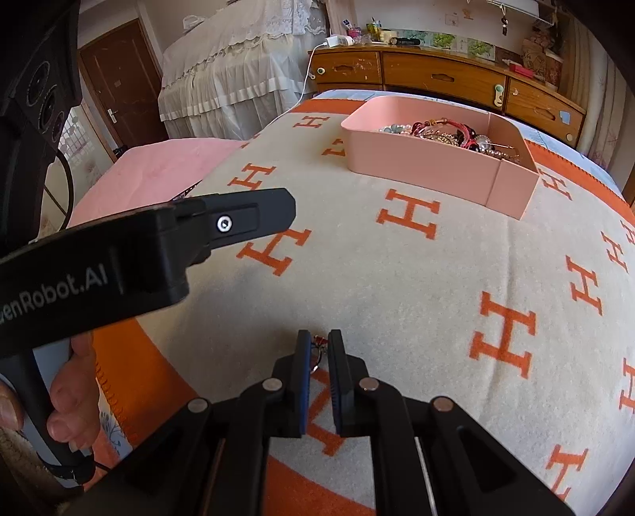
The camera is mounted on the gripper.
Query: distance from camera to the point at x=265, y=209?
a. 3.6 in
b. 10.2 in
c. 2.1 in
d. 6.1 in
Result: a
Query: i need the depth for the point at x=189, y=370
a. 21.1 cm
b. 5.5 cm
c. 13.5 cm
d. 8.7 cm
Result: c
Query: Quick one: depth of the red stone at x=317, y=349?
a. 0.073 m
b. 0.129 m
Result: b
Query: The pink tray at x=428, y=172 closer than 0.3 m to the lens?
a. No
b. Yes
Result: b
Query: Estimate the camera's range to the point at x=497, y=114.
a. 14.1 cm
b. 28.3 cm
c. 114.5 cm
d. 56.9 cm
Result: d
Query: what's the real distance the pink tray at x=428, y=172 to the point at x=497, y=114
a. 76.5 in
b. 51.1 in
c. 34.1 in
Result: c
